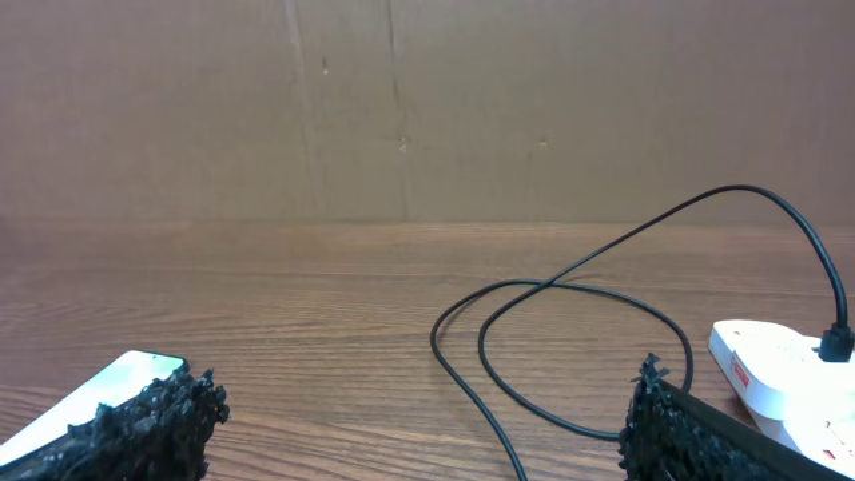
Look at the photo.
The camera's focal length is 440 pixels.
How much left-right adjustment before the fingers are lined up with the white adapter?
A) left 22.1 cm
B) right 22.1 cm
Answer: B)
